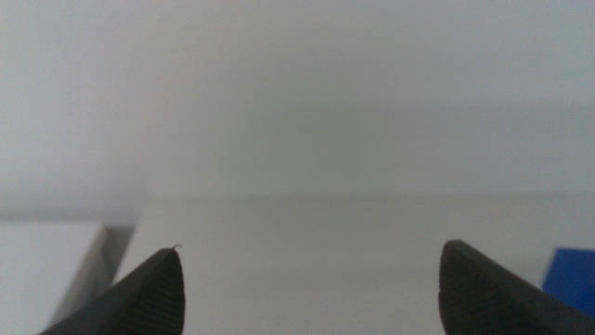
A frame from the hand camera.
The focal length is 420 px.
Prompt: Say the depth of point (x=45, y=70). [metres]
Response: 0.596

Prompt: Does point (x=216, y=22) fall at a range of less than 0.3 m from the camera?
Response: Nope.

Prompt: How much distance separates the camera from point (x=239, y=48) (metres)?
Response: 0.595

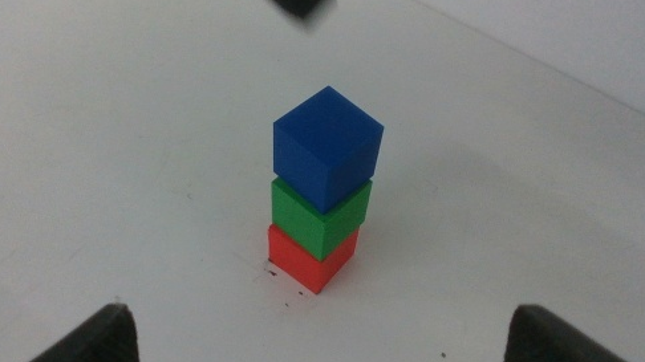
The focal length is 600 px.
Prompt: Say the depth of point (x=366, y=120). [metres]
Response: 0.374

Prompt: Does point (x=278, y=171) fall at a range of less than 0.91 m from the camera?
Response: Yep.

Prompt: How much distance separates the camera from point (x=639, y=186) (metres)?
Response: 0.578

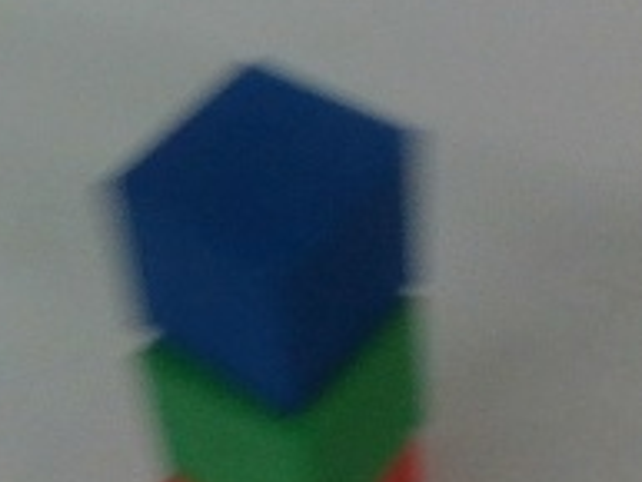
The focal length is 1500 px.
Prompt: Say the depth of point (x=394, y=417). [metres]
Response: 0.370

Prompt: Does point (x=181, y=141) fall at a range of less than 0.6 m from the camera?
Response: Yep.

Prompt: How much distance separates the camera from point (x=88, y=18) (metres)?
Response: 0.607

